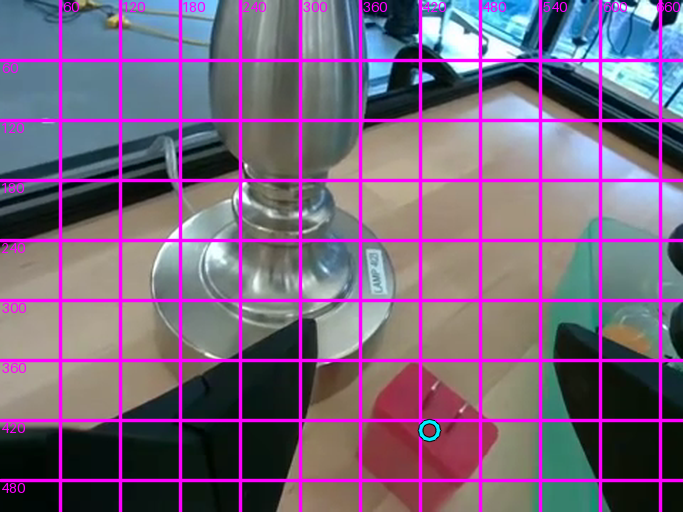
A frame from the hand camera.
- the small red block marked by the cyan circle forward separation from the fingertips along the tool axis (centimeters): 5
